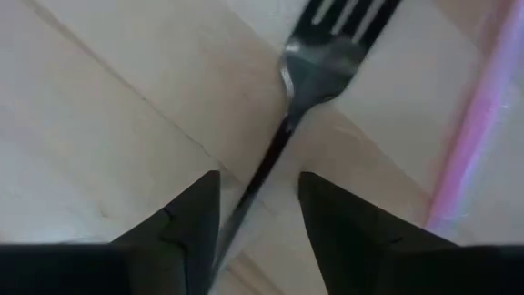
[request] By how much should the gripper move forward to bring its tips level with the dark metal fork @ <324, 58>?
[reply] 0.7 centimeters
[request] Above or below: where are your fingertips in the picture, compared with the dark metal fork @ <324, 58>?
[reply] below
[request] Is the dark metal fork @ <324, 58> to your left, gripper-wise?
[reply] no
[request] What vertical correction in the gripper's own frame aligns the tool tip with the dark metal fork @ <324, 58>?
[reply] up: 4.4 centimeters
